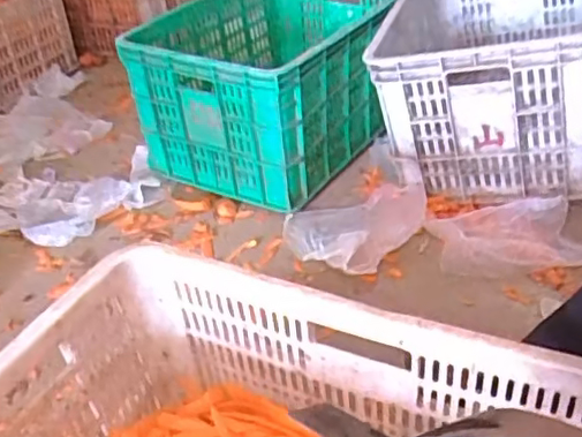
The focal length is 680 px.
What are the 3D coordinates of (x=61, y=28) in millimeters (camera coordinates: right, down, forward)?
(-562, -465, 1757)

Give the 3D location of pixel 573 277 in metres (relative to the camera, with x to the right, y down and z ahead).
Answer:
(0.420, 0.088, 0.975)

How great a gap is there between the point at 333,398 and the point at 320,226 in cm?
48.2

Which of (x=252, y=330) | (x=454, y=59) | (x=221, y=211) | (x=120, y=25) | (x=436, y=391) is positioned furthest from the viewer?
(x=120, y=25)

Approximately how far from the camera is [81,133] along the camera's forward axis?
4.917 feet

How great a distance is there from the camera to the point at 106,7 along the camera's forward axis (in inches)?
70.26

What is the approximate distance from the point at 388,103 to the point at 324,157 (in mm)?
188

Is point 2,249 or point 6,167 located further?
point 6,167

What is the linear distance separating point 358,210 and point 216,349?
1.640ft

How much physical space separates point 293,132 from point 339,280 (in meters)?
0.26

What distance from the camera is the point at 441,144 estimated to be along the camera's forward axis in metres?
1.08

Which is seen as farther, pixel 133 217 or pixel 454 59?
pixel 133 217

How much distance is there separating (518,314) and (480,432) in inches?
28.52

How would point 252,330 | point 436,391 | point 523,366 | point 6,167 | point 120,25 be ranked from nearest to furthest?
point 523,366 < point 436,391 < point 252,330 < point 6,167 < point 120,25

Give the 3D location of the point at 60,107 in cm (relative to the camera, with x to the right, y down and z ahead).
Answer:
(-51.4, -24.4, 158.5)

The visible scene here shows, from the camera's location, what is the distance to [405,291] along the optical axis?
1002 millimetres

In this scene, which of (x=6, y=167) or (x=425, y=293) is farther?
(x=6, y=167)

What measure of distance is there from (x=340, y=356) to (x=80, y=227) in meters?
0.67

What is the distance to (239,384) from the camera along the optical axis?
2.432ft

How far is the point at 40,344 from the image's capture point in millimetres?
609

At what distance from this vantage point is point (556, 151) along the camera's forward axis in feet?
3.32

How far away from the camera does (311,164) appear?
119.7cm

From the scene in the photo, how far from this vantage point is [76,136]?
148.9 centimetres
